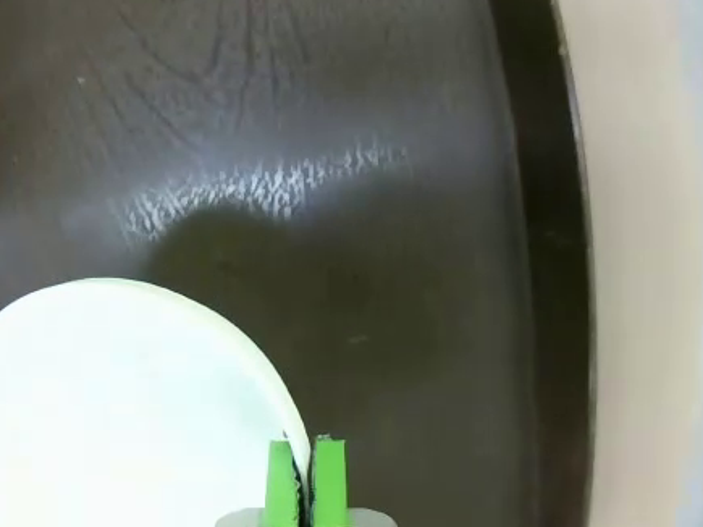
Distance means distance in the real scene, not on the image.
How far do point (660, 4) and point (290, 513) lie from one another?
0.24m

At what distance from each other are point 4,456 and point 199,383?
0.07 meters

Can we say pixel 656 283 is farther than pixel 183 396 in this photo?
Yes

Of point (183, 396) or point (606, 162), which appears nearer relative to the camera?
point (183, 396)

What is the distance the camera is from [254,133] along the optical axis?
22.1cm

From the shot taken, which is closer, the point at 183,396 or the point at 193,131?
the point at 183,396

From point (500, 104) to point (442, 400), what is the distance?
0.13m

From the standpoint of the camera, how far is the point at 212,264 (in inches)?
9.16

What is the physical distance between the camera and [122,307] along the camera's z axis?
0.14 m

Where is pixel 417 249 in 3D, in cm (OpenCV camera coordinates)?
(2.6, -0.6, 23.3)

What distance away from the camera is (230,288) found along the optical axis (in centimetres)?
23.5

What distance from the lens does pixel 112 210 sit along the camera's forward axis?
0.744 feet

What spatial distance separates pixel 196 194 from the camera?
0.741ft

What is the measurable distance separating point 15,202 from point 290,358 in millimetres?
138

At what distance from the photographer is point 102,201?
0.740 feet

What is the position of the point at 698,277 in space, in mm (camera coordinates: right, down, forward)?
(161, 3, 239)

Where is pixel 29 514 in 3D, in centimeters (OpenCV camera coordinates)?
(-10.1, 7.9, 15.4)

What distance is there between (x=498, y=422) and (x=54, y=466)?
0.18m

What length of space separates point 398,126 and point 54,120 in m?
0.14

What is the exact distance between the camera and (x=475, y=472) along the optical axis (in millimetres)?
257

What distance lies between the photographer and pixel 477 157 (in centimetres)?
22.5
